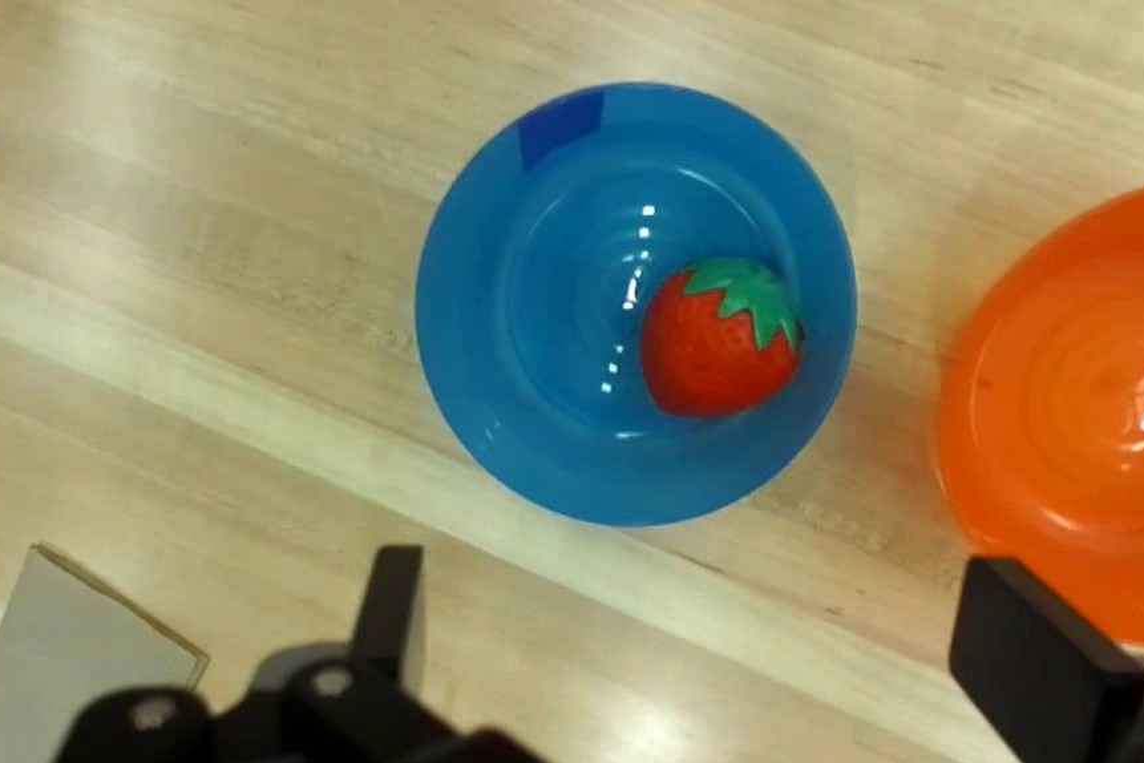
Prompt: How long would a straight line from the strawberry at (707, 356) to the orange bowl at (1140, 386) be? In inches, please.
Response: 5 inches

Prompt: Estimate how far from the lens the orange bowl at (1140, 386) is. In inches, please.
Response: 11 inches

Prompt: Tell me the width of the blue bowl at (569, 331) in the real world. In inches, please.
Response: 5 inches

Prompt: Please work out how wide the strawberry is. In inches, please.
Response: 2 inches

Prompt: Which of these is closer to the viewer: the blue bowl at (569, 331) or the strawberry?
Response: The strawberry

